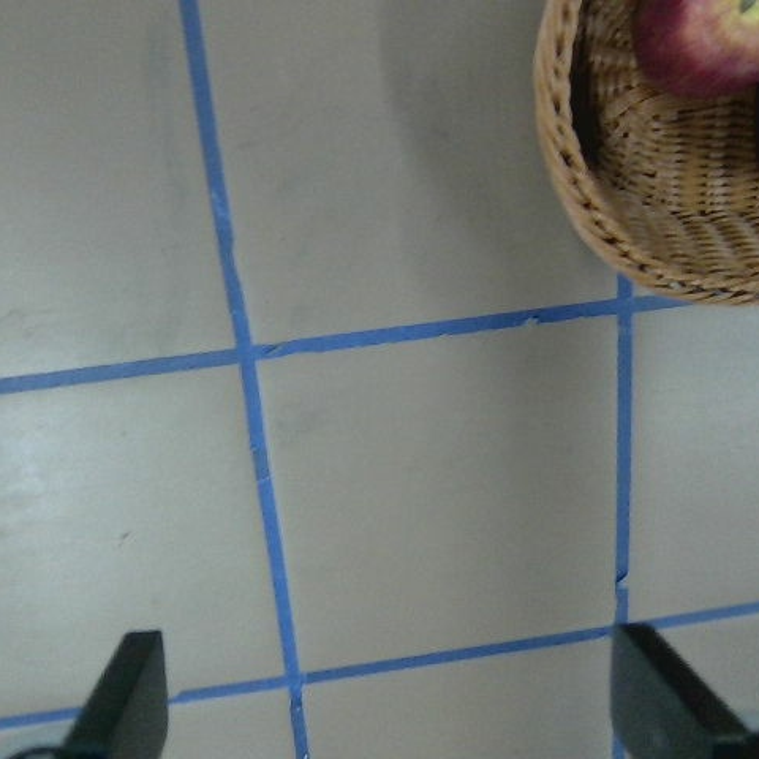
the red apple located at 723,41 left-right offset relative to the gripper = right 17.4 cm
fingers-to-red apple located at 723,41 vertical offset, tool frame = up 19.6 cm
fingers to the red apple located at 723,41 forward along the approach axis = 21.0 cm
